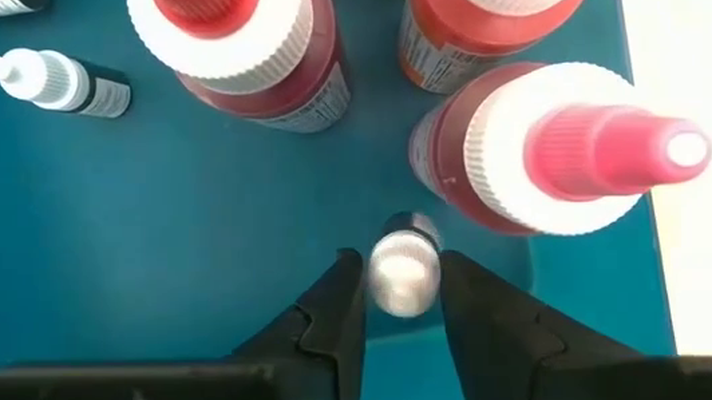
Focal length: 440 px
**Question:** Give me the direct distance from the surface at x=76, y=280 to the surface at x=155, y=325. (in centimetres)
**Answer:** roughly 3.7 cm

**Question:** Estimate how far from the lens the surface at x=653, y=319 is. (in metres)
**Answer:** roughly 0.102 m

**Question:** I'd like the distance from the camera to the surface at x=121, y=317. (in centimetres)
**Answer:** roughly 17.9 cm

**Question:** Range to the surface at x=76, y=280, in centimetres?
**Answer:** roughly 17.8 cm

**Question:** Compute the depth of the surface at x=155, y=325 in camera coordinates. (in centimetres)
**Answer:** roughly 17.8 cm

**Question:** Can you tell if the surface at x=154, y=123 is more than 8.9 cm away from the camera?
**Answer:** yes

